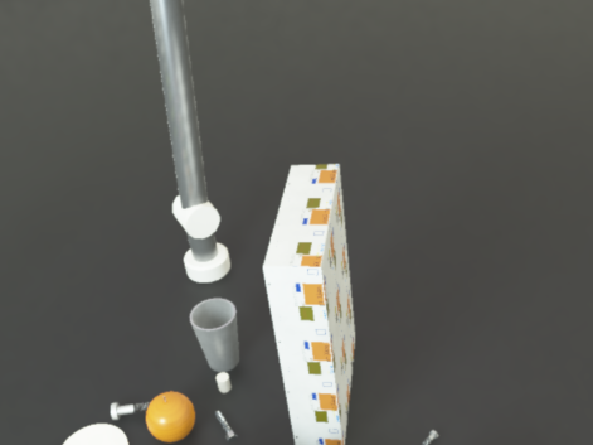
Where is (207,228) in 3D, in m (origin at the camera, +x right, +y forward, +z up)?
(-0.148, 1.107, -0.010)

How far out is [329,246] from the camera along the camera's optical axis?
74.8cm

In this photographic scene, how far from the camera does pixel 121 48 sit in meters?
2.217

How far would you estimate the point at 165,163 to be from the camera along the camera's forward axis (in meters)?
1.529

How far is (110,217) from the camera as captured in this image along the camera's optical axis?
1.369 metres

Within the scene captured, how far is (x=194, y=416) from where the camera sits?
0.891 meters

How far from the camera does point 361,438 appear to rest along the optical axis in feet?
2.874

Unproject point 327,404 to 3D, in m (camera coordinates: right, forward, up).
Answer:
(0.036, 0.808, -0.214)

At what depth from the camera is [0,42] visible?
2.467 meters

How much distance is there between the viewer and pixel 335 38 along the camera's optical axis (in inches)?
79.84

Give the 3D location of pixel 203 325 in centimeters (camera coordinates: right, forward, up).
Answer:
(-13.7, 98.8, -15.2)

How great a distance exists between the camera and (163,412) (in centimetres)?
86.5
